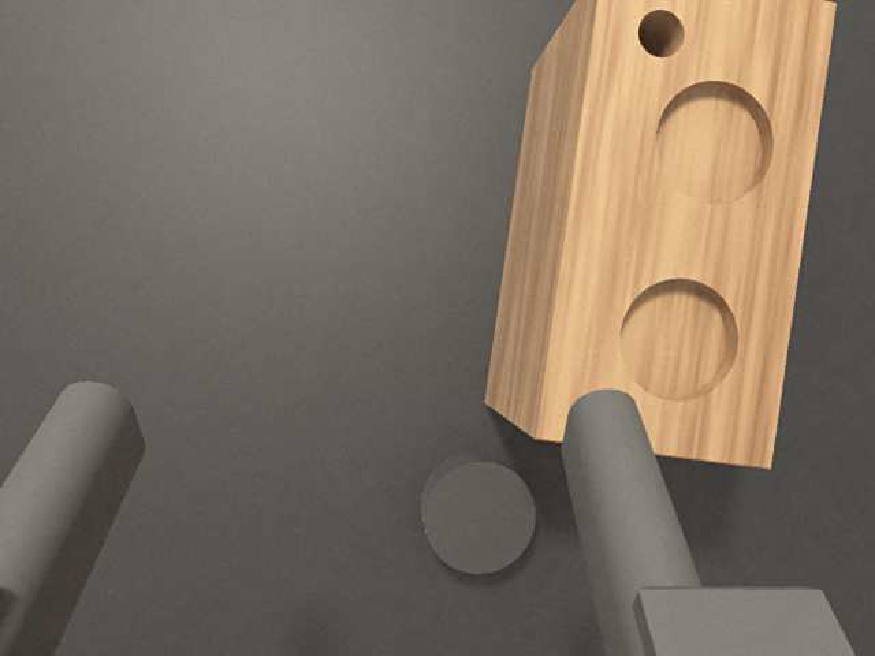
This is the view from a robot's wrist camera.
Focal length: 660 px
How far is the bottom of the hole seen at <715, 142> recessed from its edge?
0.6 cm
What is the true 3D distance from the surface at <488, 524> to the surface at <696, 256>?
11.8 cm
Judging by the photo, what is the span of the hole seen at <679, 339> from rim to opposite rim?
3.3 cm
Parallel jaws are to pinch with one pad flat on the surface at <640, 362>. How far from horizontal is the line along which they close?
90°
